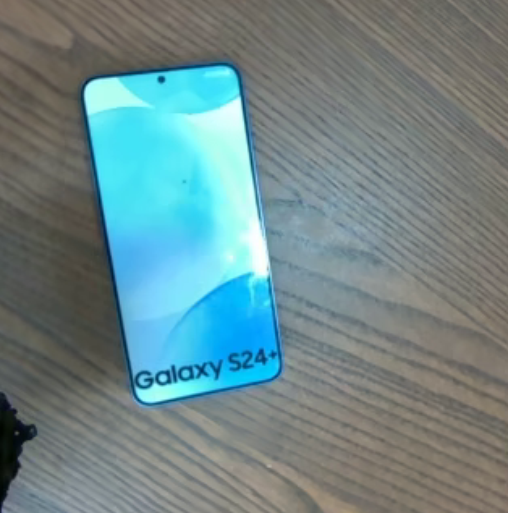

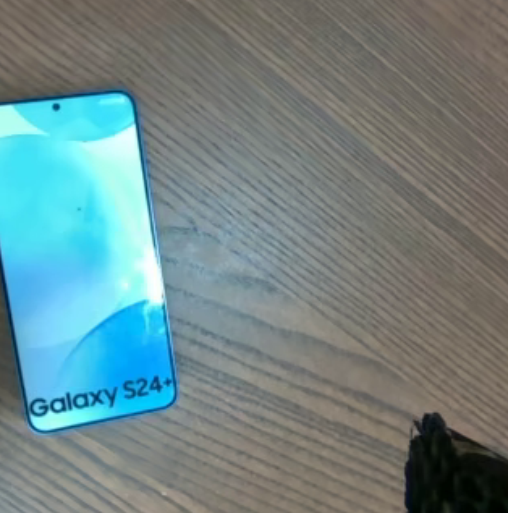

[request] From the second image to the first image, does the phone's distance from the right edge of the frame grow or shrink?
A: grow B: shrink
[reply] B
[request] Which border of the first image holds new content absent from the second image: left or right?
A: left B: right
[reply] A
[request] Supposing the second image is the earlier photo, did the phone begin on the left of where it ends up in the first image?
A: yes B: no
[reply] A
